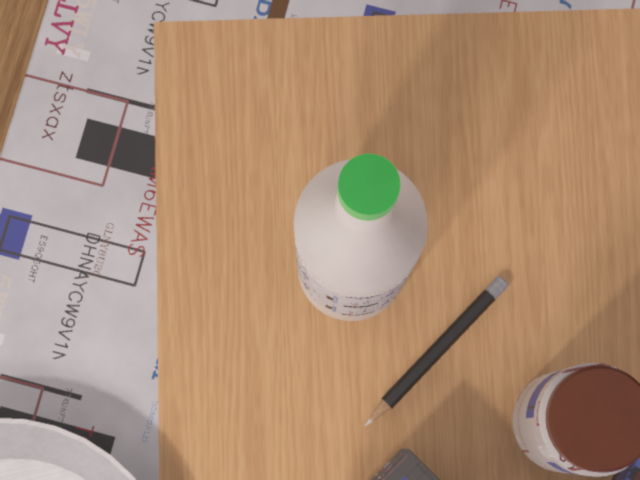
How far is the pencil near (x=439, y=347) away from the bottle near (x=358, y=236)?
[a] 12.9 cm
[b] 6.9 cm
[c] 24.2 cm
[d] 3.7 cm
c
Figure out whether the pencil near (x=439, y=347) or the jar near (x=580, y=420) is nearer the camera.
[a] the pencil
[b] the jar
b
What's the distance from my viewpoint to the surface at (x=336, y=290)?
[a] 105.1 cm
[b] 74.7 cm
b
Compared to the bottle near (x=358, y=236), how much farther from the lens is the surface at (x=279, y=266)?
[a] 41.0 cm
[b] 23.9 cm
b
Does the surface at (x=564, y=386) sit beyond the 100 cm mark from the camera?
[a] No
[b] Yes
a
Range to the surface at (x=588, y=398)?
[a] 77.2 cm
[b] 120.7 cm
a
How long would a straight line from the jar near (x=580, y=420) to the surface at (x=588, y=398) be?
1.4 cm
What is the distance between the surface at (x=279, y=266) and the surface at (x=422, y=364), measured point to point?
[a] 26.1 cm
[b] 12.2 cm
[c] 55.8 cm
b
